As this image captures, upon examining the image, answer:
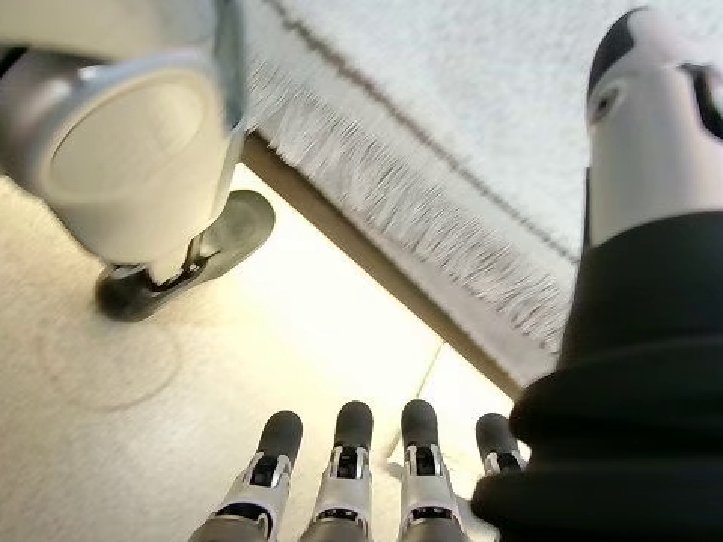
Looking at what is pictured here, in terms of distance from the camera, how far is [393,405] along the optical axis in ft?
1.68

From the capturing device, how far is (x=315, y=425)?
0.48m

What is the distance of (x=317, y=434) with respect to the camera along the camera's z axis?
477 millimetres

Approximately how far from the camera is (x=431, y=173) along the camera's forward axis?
302 mm
